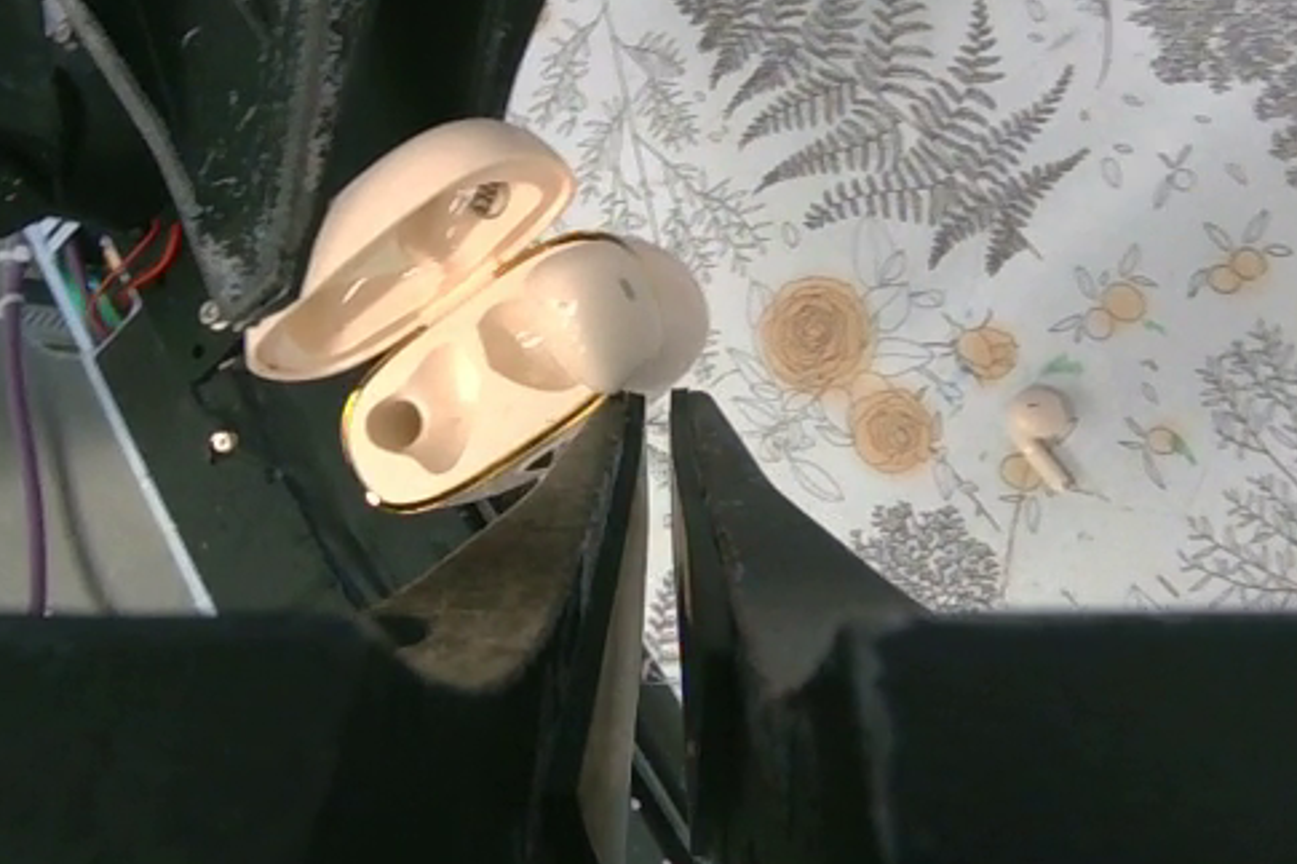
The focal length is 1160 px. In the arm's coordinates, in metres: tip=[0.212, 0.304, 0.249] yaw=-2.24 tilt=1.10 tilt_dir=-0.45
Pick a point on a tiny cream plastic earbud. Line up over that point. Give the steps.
Tiny cream plastic earbud: pixel (1041, 418)
Spot straight below the gripper: (973, 449)
Gap right in the image ≈ 0.022 m
Gap up in the image ≈ 0.009 m
Image right, in the arm's axes = (cos(yaw), sin(yaw)) = (cos(-2.24), sin(-2.24)) = (-0.620, -0.784)
Image up, in the arm's axes = (-sin(yaw), cos(yaw)) = (0.784, -0.620)
Move = gap right · image right + gap up · image up = 0.022 · (-0.620, -0.784) + 0.009 · (0.784, -0.620) = (-0.007, -0.023) m
Goal = tip + move = (0.212, 0.304) + (-0.007, -0.023) = (0.205, 0.281) m
Length of the move = √((-0.007)² + (-0.023)²) = 0.024 m
Lined up to begin with (within 0.02 m)? 0.024 ≥ 0.02, so no
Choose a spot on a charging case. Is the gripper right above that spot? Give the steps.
Charging case: pixel (458, 418)
Spot straight below the gripper: (973, 449)
Gap right in the image ≈ -0.028 m
Gap up in the image ≈ 0.000 m
Image right, in the arm's axes = (cos(yaw), sin(yaw)) = (cos(-2.24), sin(-2.24)) = (-0.620, -0.784)
Image up, in the arm's axes = (-sin(yaw), cos(yaw)) = (0.784, -0.620)
Move = gap right · image right + gap up · image up = -0.028 · (-0.620, -0.784) + 0.000 · (0.784, -0.620) = (0.017, 0.022) m
Goal = tip + move = (0.212, 0.304) + (0.017, 0.022) = (0.229, 0.326) m
Length of the move = √(0.017² + 0.022²) = 0.028 m
Lined up (within 0.02 m)? 0.028 ≥ 0.02, so no
